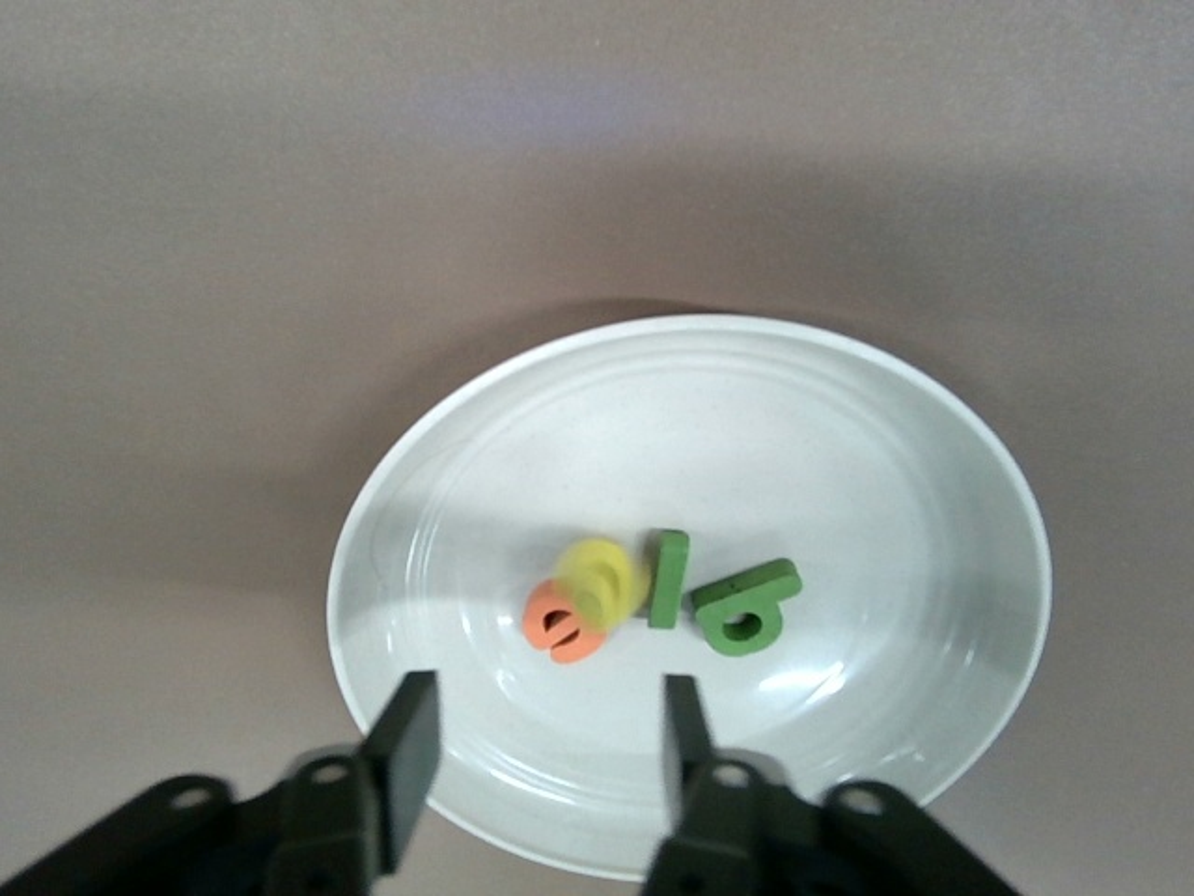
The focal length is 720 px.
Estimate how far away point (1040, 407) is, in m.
0.196
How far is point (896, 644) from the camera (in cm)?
22.3
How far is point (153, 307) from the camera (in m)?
0.185
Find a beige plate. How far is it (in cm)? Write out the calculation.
Position in the image: (784, 430)
Opposite edges: (338, 680), (1032, 493)
Span in pixels = sqrt((1032 - 338)^2 + (680 - 493)^2) = 719 px
True span: about 19.2 cm
Distance = focal length * true span / span in pixels = 720 * 19.2 / 719 = 19.2 cm
